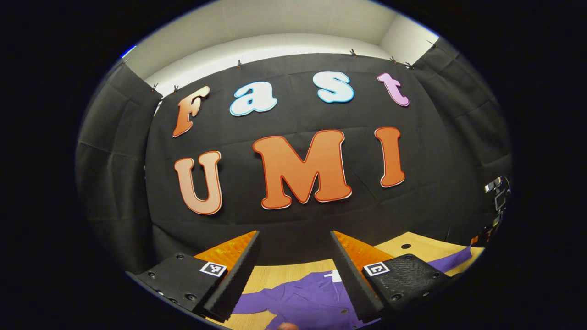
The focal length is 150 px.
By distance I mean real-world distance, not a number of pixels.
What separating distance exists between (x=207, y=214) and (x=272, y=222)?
13.52 inches

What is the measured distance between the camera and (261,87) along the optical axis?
2.146ft

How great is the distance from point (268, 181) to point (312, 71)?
702 millimetres

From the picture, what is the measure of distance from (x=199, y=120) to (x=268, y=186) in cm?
57.3

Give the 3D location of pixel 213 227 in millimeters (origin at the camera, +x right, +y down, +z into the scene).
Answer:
(-407, 348, 614)

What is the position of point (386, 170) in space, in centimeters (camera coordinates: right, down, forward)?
(42.3, 1.5, 57.1)

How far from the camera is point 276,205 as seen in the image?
590mm

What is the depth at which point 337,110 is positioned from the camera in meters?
0.592

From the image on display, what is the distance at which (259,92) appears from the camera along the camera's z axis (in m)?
0.649

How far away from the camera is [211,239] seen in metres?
0.617

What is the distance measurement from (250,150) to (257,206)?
0.276 m

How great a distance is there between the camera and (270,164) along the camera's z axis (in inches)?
22.92

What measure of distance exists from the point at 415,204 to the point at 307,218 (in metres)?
0.626

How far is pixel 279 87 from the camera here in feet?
2.109

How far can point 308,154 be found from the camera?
0.575 metres

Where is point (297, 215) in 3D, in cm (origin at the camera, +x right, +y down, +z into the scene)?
(2.0, 23.1, 59.3)

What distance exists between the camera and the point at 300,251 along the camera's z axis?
61.2 cm

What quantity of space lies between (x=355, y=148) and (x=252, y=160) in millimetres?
435
